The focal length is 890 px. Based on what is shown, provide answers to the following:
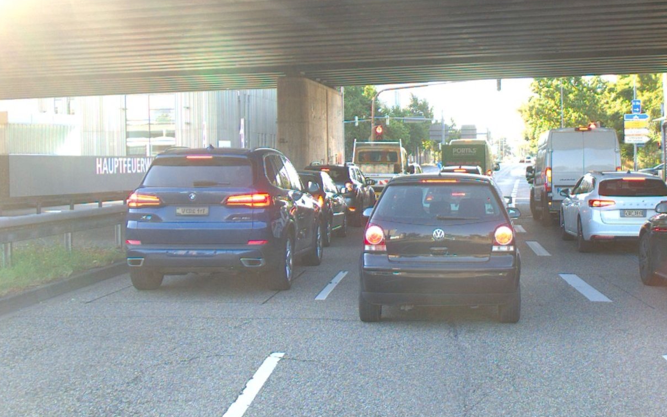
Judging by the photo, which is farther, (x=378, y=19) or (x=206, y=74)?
(x=206, y=74)

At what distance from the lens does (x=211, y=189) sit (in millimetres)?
10541

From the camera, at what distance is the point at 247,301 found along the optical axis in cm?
1046

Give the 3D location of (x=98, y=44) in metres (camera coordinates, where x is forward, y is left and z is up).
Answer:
(26.60, 6.85, 4.58)

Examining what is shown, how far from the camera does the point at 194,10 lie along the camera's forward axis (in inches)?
821

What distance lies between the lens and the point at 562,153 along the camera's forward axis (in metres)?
23.0

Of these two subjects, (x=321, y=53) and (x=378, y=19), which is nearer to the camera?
(x=378, y=19)

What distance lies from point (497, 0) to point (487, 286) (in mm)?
12676

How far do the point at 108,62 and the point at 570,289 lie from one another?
23668 millimetres

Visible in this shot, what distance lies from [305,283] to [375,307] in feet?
11.0

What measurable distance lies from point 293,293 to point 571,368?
4.82 m

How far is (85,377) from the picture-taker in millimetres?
6774

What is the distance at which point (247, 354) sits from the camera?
745 centimetres

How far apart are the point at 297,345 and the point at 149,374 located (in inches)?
56.1

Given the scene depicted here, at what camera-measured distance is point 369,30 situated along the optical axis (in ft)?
79.2

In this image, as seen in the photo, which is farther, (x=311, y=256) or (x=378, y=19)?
(x=378, y=19)

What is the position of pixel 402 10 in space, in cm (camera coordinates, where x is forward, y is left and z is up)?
(2133, -166, 457)

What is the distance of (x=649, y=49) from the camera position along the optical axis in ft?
101

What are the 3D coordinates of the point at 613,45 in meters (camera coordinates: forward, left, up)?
(28.55, -9.25, 5.11)

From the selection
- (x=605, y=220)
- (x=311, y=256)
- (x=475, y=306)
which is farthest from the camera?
(x=605, y=220)

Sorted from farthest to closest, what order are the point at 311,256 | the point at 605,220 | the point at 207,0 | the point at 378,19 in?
1. the point at 378,19
2. the point at 207,0
3. the point at 605,220
4. the point at 311,256

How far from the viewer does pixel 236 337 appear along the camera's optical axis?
27.2 feet

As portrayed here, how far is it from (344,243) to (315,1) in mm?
5266
